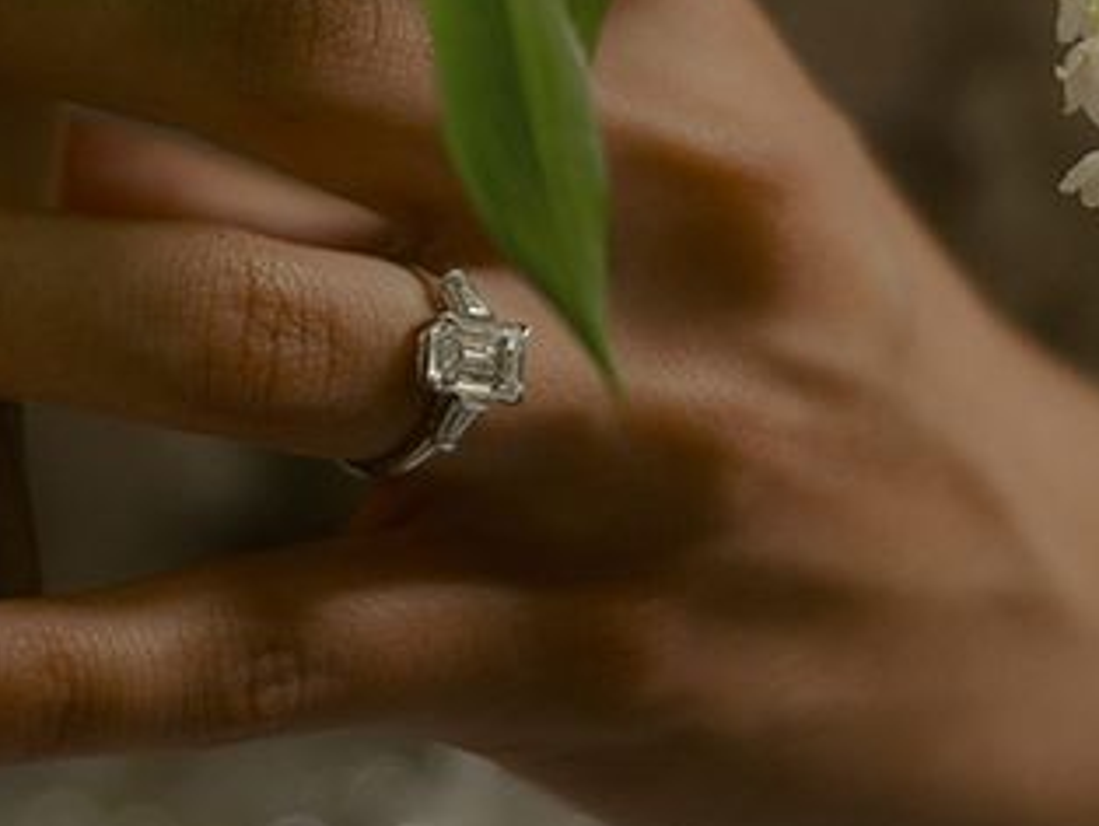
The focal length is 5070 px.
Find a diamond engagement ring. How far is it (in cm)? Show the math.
Position in the image: (456, 372)
Opposite edges: (393, 477), (488, 302)
Size in the image = √((488 − 393)² + (477 − 302)²) = 199 px
Physical size ≈ 1.5 cm
Distance from the camera = focal length × physical size ÷ size in the image = 5070 × 1.5 ÷ 199 = 38.2 cm
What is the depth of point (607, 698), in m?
0.421
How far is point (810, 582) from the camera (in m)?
0.440
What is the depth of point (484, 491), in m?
0.405
